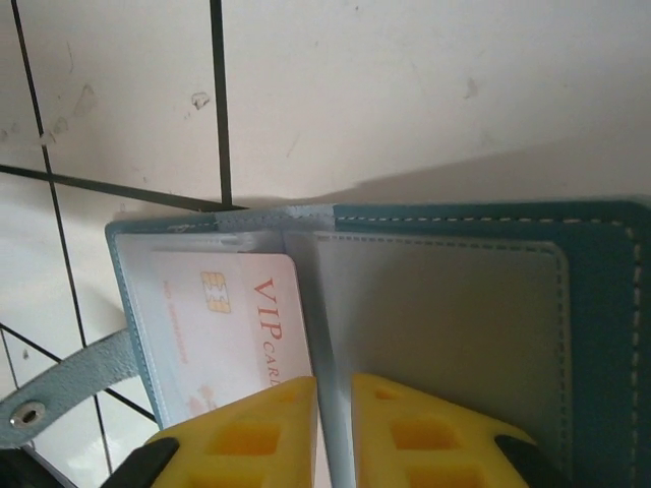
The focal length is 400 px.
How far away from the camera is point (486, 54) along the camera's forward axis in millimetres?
71

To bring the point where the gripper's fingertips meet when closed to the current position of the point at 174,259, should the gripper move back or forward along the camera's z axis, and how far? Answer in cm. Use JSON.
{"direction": "forward", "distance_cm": 2.6}

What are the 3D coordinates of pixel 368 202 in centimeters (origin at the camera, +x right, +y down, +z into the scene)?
(1.0, -1.0, 9.2)

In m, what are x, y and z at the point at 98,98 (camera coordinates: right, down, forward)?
(-0.076, -0.050, 0.134)

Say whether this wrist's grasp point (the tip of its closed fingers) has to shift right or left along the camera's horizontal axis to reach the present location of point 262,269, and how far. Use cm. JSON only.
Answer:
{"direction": "left", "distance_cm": 1.7}

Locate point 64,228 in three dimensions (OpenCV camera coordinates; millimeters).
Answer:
(-111, -9, 170)

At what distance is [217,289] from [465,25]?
0.085 metres

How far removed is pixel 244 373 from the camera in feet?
0.375

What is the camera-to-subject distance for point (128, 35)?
11.8 centimetres

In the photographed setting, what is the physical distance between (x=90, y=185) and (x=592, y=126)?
6.21 inches

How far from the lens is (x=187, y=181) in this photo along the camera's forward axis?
0.399 ft

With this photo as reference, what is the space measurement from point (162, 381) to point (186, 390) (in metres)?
0.015

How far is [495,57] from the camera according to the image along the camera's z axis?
2.79 inches

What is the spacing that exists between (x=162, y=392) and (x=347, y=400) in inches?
3.21

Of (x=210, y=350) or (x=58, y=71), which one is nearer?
(x=210, y=350)

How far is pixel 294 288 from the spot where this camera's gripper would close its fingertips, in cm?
2.7

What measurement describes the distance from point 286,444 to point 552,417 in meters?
0.047

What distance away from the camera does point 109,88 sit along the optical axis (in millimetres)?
129

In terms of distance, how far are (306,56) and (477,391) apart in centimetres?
8.0

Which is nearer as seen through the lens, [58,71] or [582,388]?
[582,388]

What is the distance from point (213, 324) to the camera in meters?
0.117

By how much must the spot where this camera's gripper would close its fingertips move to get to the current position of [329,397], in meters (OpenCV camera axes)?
(-0.001, 0.004, 0.010)

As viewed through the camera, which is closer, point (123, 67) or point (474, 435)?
point (474, 435)

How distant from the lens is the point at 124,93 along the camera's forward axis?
12.6cm

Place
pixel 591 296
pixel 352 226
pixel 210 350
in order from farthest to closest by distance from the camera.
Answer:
pixel 210 350, pixel 352 226, pixel 591 296

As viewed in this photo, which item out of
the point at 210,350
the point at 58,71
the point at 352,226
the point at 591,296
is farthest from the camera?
the point at 58,71

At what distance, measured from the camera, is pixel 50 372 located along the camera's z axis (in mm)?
141
